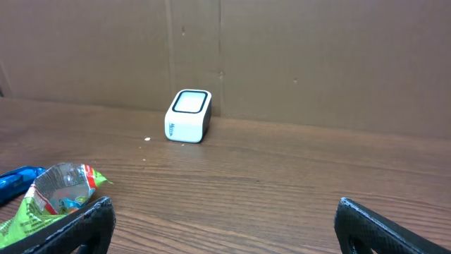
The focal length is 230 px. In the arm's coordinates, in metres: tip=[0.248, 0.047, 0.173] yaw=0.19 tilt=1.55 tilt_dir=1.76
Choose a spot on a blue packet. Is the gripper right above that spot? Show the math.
Blue packet: pixel (16, 180)
Where the gripper would land: below the image
Offset right in the image ≈ -0.322 m
Offset up in the image ≈ 0.206 m
Image right, in the arm's axes = (cos(yaw), sin(yaw)) = (cos(0.19), sin(0.19)) = (0.982, 0.189)
Image up, in the arm's axes = (-sin(yaw), cos(yaw)) = (-0.189, 0.982)
Move = offset right · image right + offset up · image up = -0.322 · (0.982, 0.189) + 0.206 · (-0.189, 0.982) = (-0.355, 0.141) m
Target = tip + move = (0.248, 0.047) + (-0.355, 0.141) = (-0.107, 0.188) m
Length of the move = √((-0.355)² + 0.141²) = 0.382 m
Lined up (within 0.02 m)? 0.382 ≥ 0.02, so no
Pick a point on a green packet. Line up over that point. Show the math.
Green packet: pixel (61, 190)
Where the gripper would land: below the image
Offset right in the image ≈ -0.220 m
Offset up in the image ≈ 0.167 m
Image right, in the arm's axes = (cos(yaw), sin(yaw)) = (cos(0.19), sin(0.19)) = (0.982, 0.189)
Image up, in the arm's axes = (-sin(yaw), cos(yaw)) = (-0.189, 0.982)
Move = offset right · image right + offset up · image up = -0.220 · (0.982, 0.189) + 0.167 · (-0.189, 0.982) = (-0.248, 0.122) m
Target = tip + move = (0.248, 0.047) + (-0.248, 0.122) = (0.000, 0.169) m
Length of the move = √((-0.248)² + 0.122²) = 0.276 m
Lined up before moving (within 0.02 m)? 0.276 ≥ 0.02, so no
